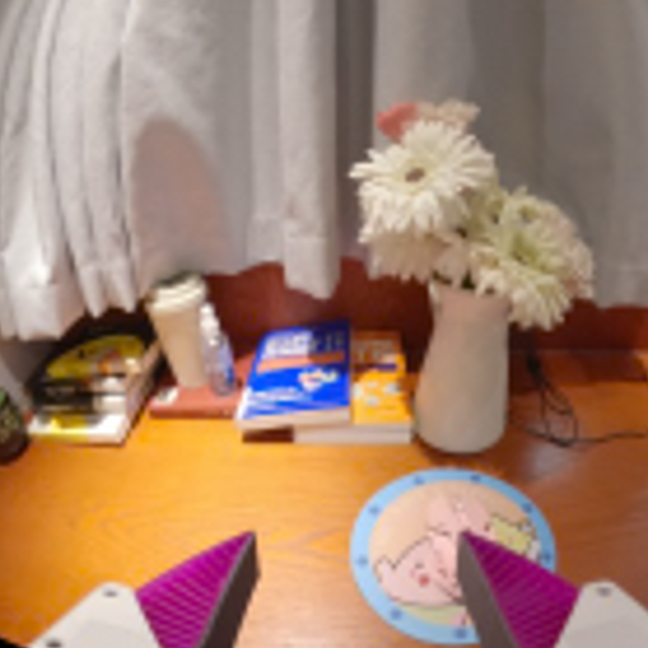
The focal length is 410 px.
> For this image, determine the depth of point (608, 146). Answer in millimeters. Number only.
368
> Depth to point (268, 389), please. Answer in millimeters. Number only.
531
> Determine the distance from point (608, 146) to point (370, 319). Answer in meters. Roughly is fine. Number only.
0.45
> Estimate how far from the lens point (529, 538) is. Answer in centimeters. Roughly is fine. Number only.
34
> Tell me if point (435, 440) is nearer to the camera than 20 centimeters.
No
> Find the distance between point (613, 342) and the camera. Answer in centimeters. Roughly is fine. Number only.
63
